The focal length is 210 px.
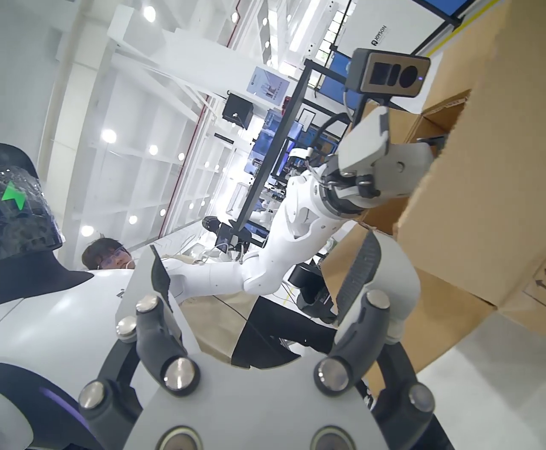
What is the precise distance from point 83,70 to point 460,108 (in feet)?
14.599

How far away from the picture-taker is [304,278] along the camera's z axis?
1.682 meters

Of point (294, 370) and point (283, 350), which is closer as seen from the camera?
point (294, 370)

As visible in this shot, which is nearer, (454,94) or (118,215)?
(454,94)

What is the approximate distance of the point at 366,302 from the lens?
74 mm

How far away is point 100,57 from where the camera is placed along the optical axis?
2684 millimetres

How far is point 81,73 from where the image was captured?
2734 millimetres

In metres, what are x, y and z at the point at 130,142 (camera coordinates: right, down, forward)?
(-2.613, -1.631, 3.774)

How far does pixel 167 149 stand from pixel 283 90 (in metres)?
2.956

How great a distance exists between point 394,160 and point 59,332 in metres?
0.443

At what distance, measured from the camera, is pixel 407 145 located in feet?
0.543

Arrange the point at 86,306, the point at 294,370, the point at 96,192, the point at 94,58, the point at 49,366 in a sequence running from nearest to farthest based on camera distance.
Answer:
the point at 294,370 < the point at 49,366 < the point at 86,306 < the point at 94,58 < the point at 96,192

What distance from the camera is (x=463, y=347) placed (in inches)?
11.22

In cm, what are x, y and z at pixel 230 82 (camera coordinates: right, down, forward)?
(-64.4, -251.1, 339.2)

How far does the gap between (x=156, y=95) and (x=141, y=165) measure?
4.673ft

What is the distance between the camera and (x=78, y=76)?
273.9cm

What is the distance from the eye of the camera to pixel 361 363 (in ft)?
0.211

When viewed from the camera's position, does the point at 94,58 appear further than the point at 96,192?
No

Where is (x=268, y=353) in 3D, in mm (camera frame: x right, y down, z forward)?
(-2, 612, 1017)

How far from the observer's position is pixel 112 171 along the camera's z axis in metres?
3.646

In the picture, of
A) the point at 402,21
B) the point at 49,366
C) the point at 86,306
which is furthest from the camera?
the point at 402,21

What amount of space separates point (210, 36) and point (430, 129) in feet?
17.457

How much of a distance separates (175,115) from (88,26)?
2.056 m
